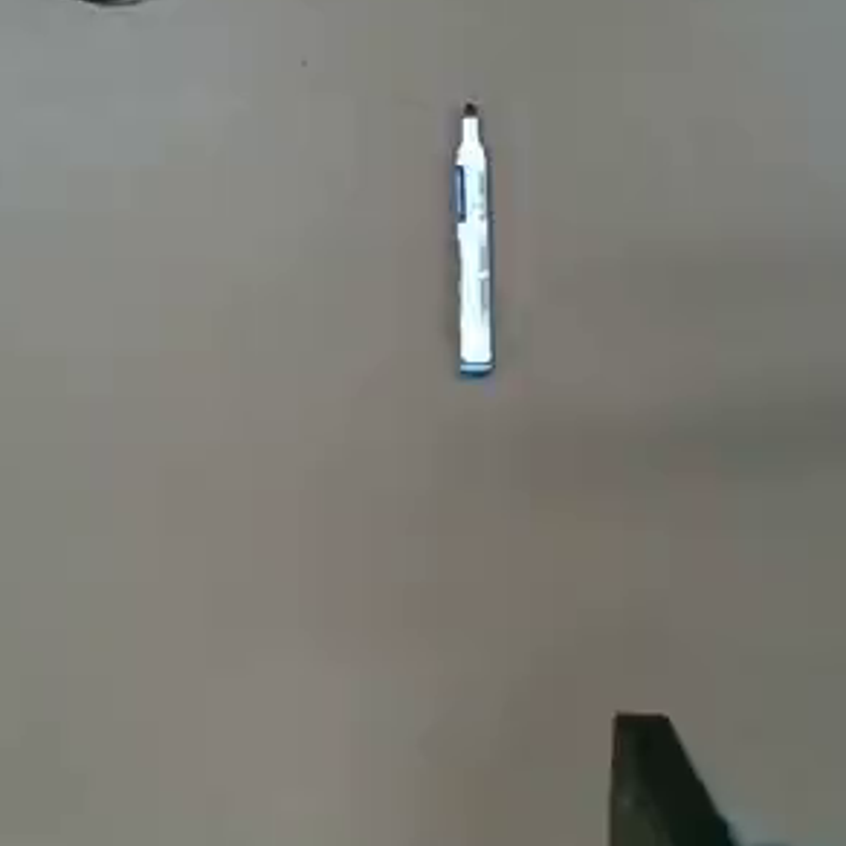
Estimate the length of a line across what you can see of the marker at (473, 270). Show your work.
Physical size ≈ 13.5 cm
Endpoints: (469, 105), (477, 375)
Size in the image = √((477 - 469)² + (375 - 105)²) = 270 px
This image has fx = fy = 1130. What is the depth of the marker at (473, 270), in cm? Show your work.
Depth = focal length × physical size / size in the image = 1130 × 13.5 / 270 = 56.5 cm
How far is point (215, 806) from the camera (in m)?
0.630
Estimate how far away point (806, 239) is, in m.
0.562
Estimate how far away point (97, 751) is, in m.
0.629
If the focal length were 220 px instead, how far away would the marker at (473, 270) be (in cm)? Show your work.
Depth = focal length × physical size / size in the image = 220 × 13.5 / 270 = 11.0 cm
